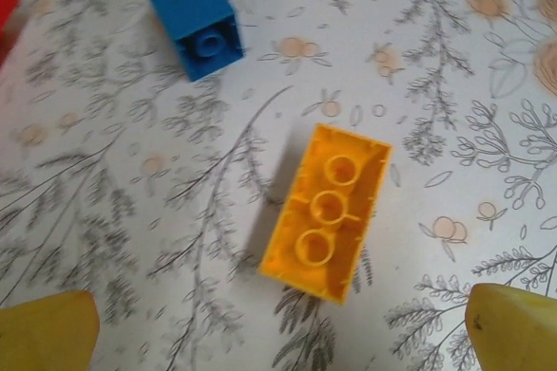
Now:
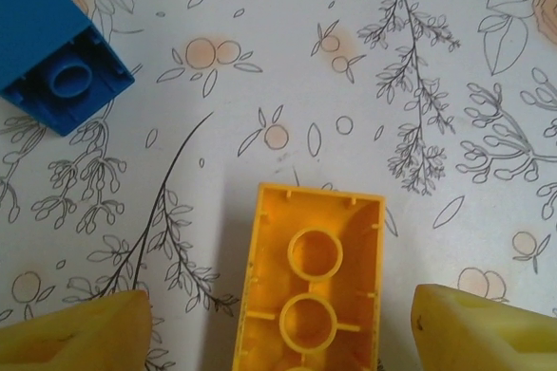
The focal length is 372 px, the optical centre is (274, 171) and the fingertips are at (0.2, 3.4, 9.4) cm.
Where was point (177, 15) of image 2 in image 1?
[280, 20]
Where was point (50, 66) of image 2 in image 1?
[202, 34]
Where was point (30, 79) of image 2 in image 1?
[189, 39]
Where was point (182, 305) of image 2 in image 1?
[247, 198]
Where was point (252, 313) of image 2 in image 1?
[295, 196]
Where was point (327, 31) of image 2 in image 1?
[380, 48]
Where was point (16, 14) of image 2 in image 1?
[193, 0]
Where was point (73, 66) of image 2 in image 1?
[214, 37]
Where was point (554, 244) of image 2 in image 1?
[508, 215]
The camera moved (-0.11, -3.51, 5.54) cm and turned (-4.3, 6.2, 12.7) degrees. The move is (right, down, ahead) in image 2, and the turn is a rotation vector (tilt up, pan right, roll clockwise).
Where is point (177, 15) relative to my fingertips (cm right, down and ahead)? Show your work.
Match in image 1: (280, 20)
Lens distortion: small, but the shift is too small to rely on once the turn is undone
Depth by eye: about 13.8 cm
Right of the camera = (x - centre x) * depth / focal length = (177 - 274) * 13.8 / 372 = -3.6 cm
Down from the camera = (y - centre y) * depth / focal length = (15 - 171) * 13.8 / 372 = -5.8 cm
From the fingertips = (right, down, depth) - fingertips = (-3.6, -5.8, 13.8) - (0.2, 3.4, 9.4) = (-3.8, -9.2, 4.4) cm
If I closed now, would that point be between the fingertips? no
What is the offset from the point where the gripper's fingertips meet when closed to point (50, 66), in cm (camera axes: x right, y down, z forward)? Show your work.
Match in image 1: (202, 34)
Lens distortion: small
With the camera's turn undone = (202, 34) rotated by (4.3, -6.2, -12.7) degrees = (123, 22)
Shift in x = 123 - 50 = 73 px
Pixels from centre = 123 - 274 = -151 px
Depth = (focal length * move right - pixels from centre * move ahead) / shift = (372 * (-0.11) - (-151) * 5.54) / 73 = (-40.92 - (-836.54)) / 73 = 795.62 / 73 = 10.9 cm
Right of the camera = (x - centre x) * depth / focal length = (50 - 274) * 10.9 / 372 = -6.6 cm
Down from the camera = (y - centre y) * depth / focal length = (66 - 171) * 10.9 / 372 = -3.1 cm
From the fingertips = (right, down, depth) - fingertips = (-6.6, -3.1, 10.9) - (0.2, 3.4, 9.4) = (-6.8, -6.5, 1.5) cm
If I closed now, would that point be between the fingertips? no
